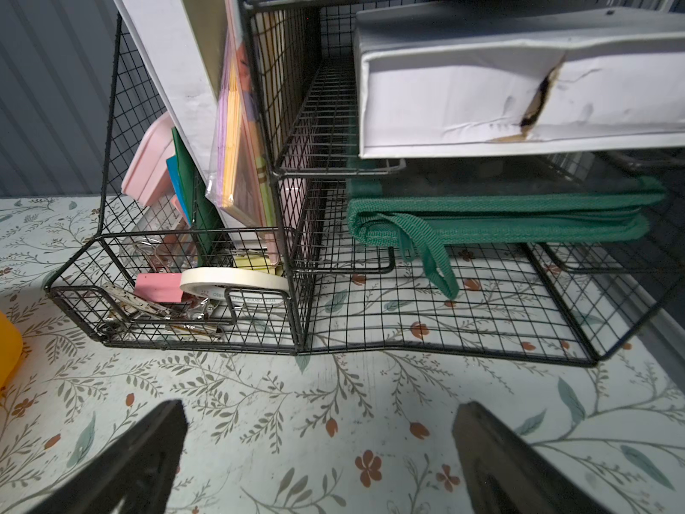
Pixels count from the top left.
Q: left shift needed to align gripper with the storage box at pixel [473, 84]?
A: no
Q: Along the gripper's axis, how far is the storage box at pixel [473, 84] ahead of the jaws? [inches]
A: Approximately 3.2 inches.
Q: Up or down in the image to point at the storage box at pixel [473, 84]?
A: Up in the wrist-cam view.
